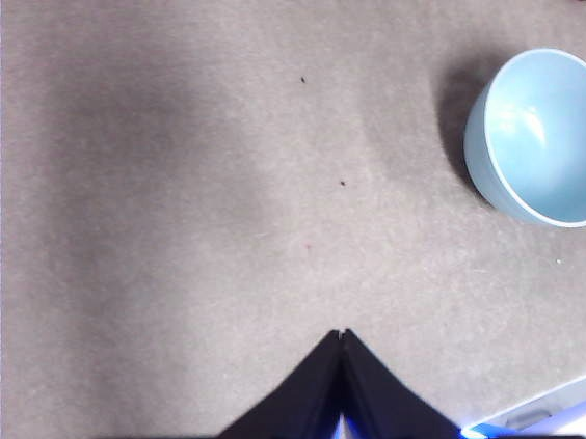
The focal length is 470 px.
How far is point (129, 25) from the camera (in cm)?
27.8
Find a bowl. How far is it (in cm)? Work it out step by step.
Position in the image: (548, 137)
Edge pixels: (532, 222), (566, 53)
Apparent size = sqrt((566 - 532)^2 + (222 - 53)^2) = 172 px
Actual size ≈ 12.0 cm
Distance from the camera = focal length * actual size / apparent size = 470 * 12.0 / 172 = 32.8 cm
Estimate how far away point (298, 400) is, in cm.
9.1
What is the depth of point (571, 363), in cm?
36.3
